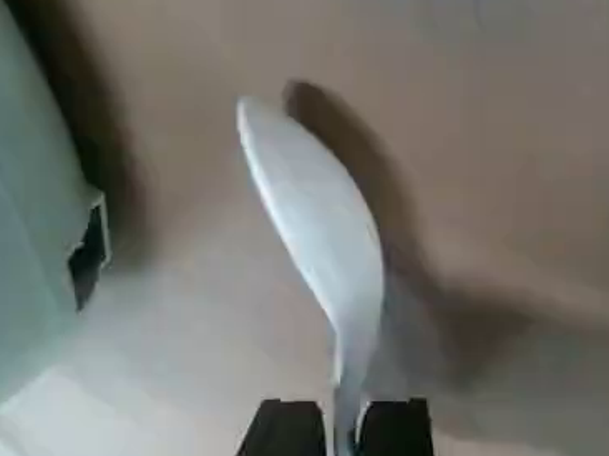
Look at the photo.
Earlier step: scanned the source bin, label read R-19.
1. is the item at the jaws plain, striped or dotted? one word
Plain
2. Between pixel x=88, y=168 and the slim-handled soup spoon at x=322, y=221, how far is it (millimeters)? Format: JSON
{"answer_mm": 108}
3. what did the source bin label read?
The source bin label read R-19.
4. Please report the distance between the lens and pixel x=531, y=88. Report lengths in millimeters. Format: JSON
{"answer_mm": 100}
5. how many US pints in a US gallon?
There are 8 US pints in a US gallon.
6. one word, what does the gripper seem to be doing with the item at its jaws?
Holding
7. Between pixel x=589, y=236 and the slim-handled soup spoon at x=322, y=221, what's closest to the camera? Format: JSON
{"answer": "pixel x=589, y=236"}
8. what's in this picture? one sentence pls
A white spoon is held between two black gripper jaws above a brownish surface, with a pale green object at the left edge.
